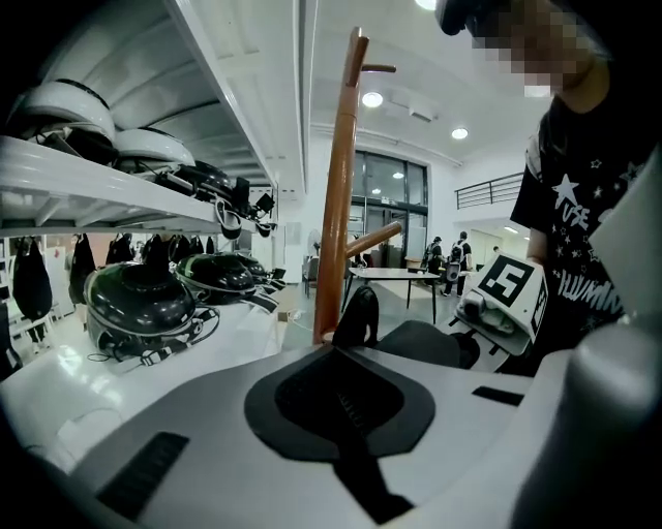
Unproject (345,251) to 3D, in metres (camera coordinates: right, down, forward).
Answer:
(0.018, -0.018, 0.186)

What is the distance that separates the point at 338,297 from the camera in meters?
0.184

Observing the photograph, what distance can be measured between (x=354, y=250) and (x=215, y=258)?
866mm

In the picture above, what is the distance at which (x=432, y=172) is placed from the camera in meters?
4.023

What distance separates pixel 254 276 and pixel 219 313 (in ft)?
1.580

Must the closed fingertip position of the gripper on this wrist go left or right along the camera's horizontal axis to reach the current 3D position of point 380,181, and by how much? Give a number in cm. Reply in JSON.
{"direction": "right", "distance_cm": 151.6}

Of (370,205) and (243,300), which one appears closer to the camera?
(243,300)

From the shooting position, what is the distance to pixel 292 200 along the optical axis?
374.0 centimetres

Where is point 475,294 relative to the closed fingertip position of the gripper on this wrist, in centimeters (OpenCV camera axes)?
(16.2, -1.9, 3.4)

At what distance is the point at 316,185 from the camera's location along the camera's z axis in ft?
12.056

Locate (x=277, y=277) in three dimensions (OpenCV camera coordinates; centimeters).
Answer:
(-43.4, 9.2, 124.1)

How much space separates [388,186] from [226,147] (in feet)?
15.836

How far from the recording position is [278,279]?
1242mm

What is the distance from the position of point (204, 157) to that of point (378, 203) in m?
4.516

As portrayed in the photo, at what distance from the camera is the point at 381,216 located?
4562 mm

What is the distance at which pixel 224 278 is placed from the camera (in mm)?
731

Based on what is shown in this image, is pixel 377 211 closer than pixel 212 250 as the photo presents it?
No

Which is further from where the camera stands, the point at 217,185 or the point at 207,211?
the point at 217,185

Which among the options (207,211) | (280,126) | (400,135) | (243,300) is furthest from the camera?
(400,135)

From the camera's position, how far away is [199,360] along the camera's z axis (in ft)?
1.078

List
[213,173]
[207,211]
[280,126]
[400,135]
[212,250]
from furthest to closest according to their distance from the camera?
[400,135]
[280,126]
[212,250]
[213,173]
[207,211]

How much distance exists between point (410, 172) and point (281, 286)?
5348 millimetres

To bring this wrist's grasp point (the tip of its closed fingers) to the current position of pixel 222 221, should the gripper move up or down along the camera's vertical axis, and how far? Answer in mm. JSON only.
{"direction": "up", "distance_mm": 202}

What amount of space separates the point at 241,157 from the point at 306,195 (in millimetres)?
3180

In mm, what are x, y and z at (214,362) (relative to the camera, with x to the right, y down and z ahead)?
(-353, 293, 366)

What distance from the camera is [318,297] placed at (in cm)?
18.5

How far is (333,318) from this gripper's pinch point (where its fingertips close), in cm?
7.3
